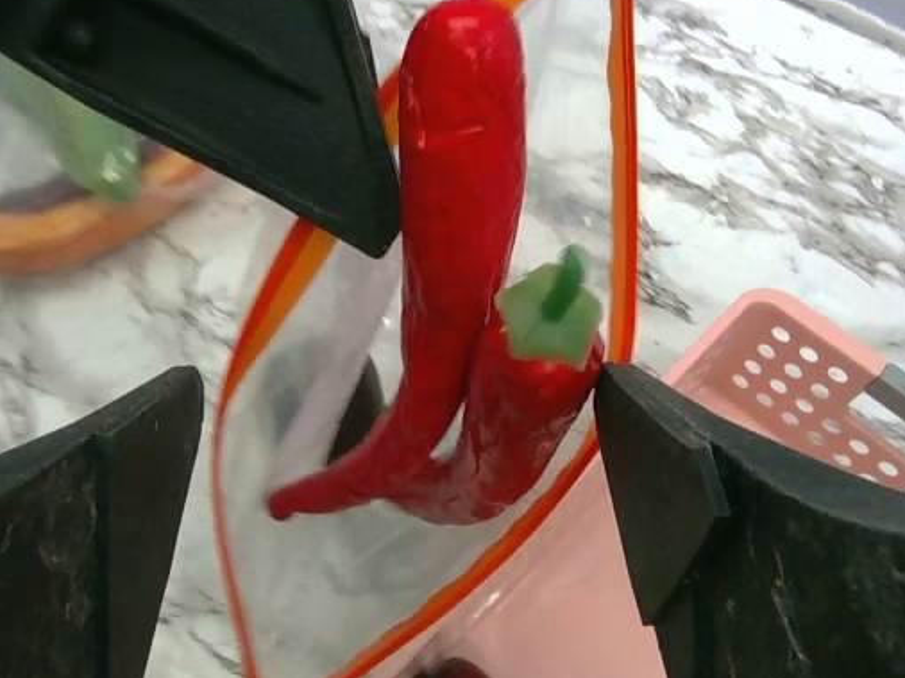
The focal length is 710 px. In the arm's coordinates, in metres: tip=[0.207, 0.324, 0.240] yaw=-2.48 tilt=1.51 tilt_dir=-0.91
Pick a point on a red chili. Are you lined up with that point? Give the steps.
Red chili: at (524, 403)
Spot straight below the gripper: (401, 408)
Gap right in the image ≈ 0.024 m
Gap up in the image ≈ -0.013 m
Image right, in the arm's axes = (cos(yaw), sin(yaw)) = (cos(-2.48), sin(-2.48)) = (-0.789, -0.614)
Image up, in the arm's axes = (-sin(yaw), cos(yaw)) = (0.614, -0.789)
Move = gap right * image right + gap up * image up = 0.024 * (-0.789, -0.614) + (-0.013) * (0.614, -0.789) = (-0.027, -0.004) m
Target = tip + move = (0.207, 0.324) + (-0.027, -0.004) = (0.180, 0.320) m
Length of the move = sqrt((-0.027)^2 + (-0.004)^2) = 0.027 m
Lined up (within 0.02 m)? 0.027 >= 0.02, so no
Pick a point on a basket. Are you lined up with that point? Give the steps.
Basket: at (553, 627)
Spot straight below the gripper: (401, 408)
Gap right in the image ≈ 0.059 m
Gap up in the image ≈ -0.010 m
Image right, in the arm's axes = (cos(yaw), sin(yaw)) = (cos(-2.48), sin(-2.48)) = (-0.789, -0.614)
Image up, in the arm's axes = (-sin(yaw), cos(yaw)) = (0.614, -0.789)
Move = gap right * image right + gap up * image up = 0.059 * (-0.789, -0.614) + (-0.010) * (0.614, -0.789) = (-0.053, -0.028) m
Target = tip + move = (0.207, 0.324) + (-0.053, -0.028) = (0.154, 0.296) m
Length of the move = sqrt((-0.053)^2 + (-0.028)^2) = 0.060 m
Lined up (within 0.02 m)? 0.060 >= 0.02, so no
